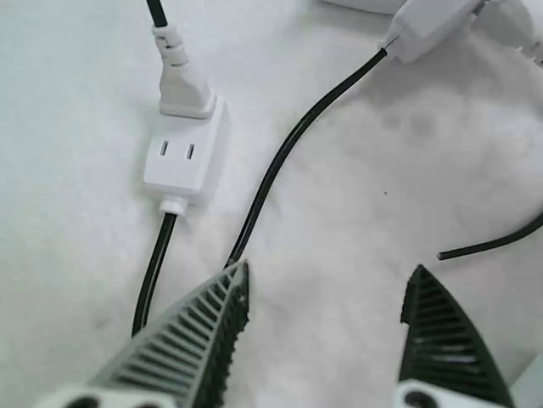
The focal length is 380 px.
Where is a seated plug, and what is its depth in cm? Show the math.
Position in the image: (180, 84)
Edges: (181, 37), (188, 117)
Apparent size = sqrt((188 - 181)^2 + (117 - 37)^2) = 80 px
Physical size: about 3.0 cm
Depth = focal length * physical size / apparent size = 380 * 3.0 / 80 = 14.2 cm
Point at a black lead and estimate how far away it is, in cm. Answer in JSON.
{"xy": [271, 170], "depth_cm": 16.3}
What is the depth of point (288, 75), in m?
0.18
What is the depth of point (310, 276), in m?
0.16
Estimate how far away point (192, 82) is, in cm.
13.6
